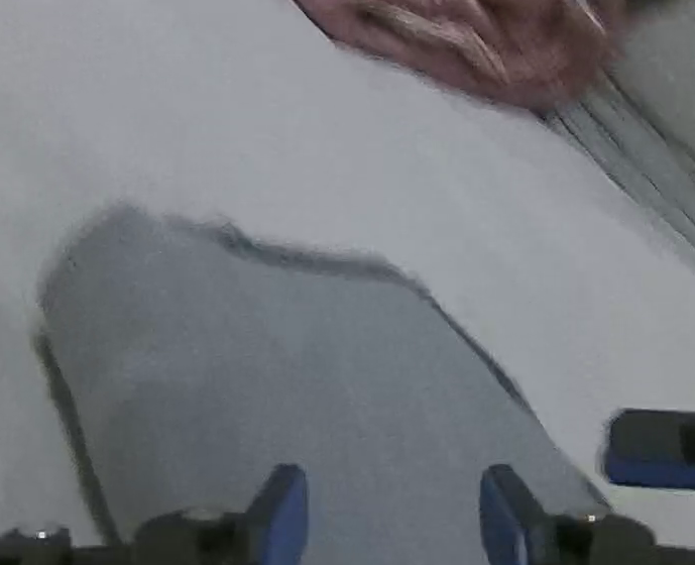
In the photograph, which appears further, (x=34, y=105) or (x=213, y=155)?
(x=213, y=155)

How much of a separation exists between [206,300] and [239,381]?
34 millimetres

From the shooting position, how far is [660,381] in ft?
1.714

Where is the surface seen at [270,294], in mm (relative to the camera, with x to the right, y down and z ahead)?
(-25, 4, 246)

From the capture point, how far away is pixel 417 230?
0.529m

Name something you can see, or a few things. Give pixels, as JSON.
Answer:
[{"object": "folded grey-blue garment", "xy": [290, 358]}]

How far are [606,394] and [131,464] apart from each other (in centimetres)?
35.5

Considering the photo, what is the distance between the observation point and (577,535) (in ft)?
0.334

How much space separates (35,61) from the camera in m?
0.437

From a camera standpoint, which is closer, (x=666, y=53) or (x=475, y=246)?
(x=475, y=246)

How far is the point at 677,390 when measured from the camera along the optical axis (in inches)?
20.62

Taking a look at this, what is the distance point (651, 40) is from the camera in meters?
1.041

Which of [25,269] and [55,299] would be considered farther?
[25,269]

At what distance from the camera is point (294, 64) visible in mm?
707

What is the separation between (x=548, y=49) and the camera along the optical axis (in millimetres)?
1043

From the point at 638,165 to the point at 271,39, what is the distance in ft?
1.803

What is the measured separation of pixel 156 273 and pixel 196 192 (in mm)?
187

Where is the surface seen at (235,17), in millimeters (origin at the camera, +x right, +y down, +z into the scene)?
(-118, -274, 747)
